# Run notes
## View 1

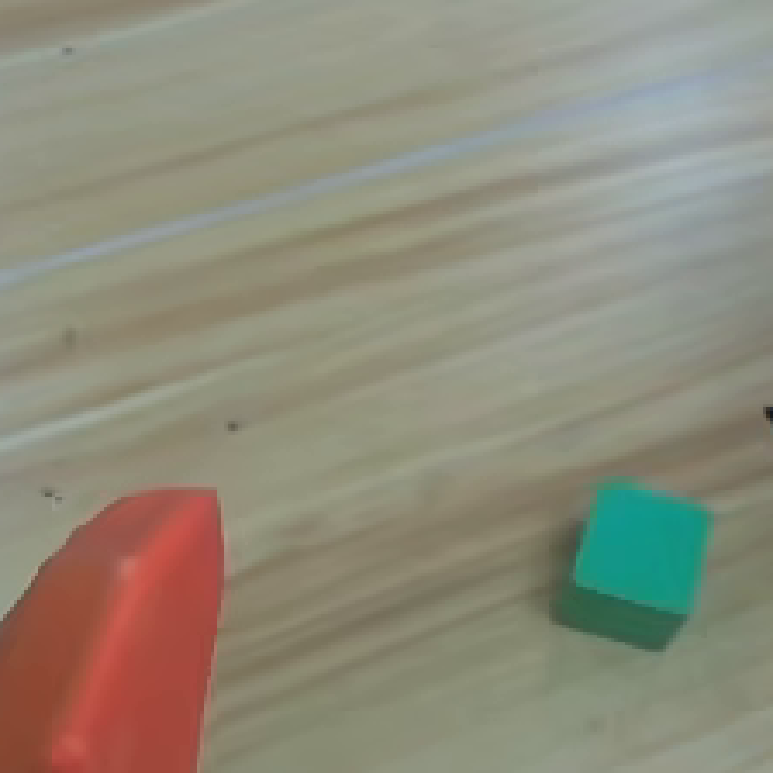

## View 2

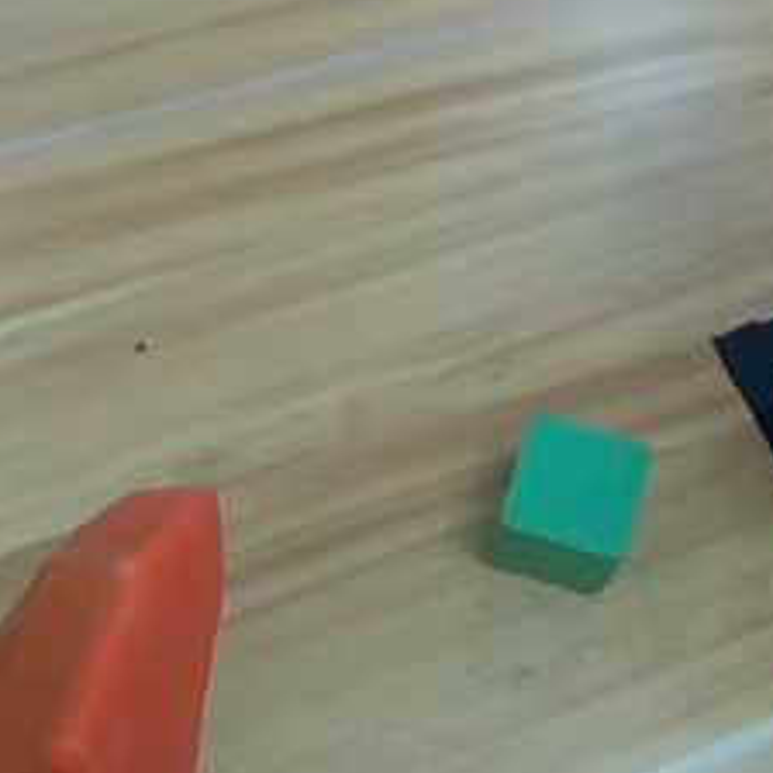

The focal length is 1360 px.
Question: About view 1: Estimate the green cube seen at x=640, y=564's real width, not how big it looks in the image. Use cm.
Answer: 4.2 cm.

